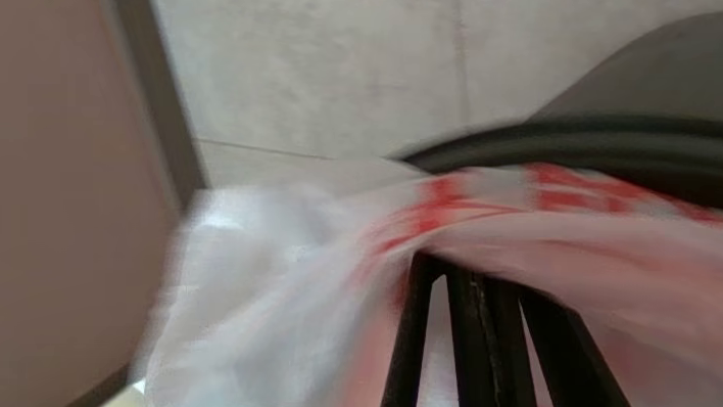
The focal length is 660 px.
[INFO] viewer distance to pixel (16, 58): 52.7 centimeters
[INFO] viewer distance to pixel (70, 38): 55.7 centimeters
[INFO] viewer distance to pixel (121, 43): 59.1 centimeters
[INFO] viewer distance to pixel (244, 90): 58.6 centimeters
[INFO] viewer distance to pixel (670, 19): 34.6 centimeters
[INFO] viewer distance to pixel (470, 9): 42.0 centimeters
